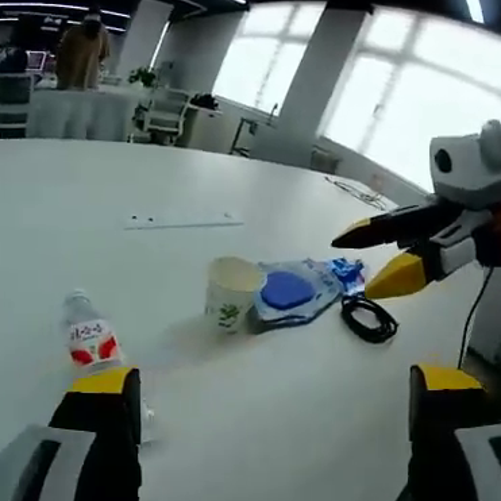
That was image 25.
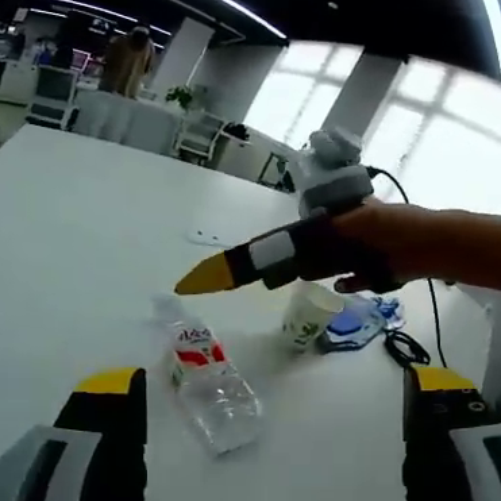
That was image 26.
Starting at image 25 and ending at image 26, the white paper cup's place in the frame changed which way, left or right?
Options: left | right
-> right
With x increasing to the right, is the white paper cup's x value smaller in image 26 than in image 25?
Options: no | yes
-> no
